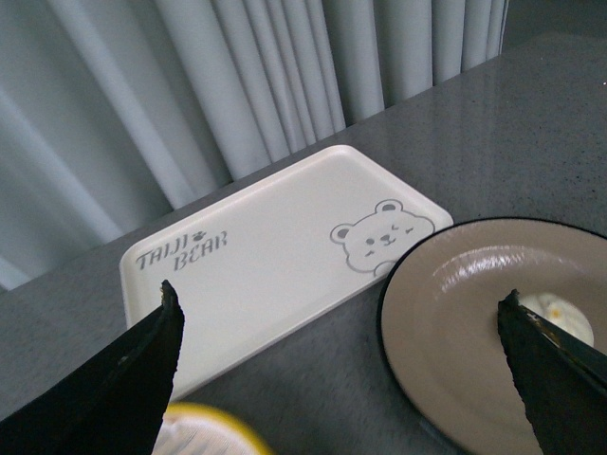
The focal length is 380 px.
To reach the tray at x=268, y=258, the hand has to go left.
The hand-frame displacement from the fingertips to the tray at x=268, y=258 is 5.1 centimeters left, 19.5 centimeters down and 31.8 centimeters forward.
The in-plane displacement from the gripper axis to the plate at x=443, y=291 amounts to 11.9 centimeters right and 14.9 centimeters down.
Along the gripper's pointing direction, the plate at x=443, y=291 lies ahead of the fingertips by 19.4 centimeters.
